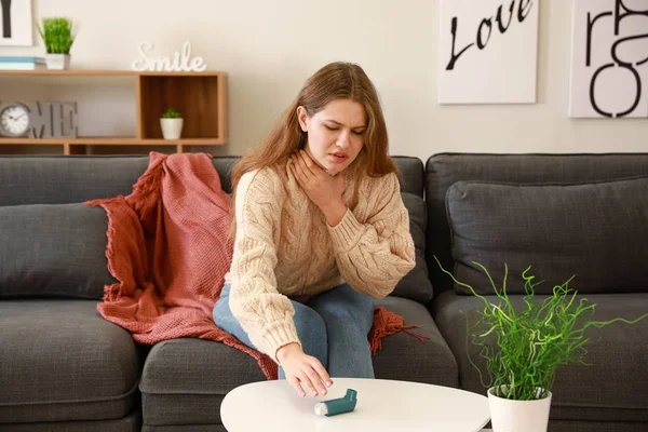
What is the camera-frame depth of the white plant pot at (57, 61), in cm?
316.0
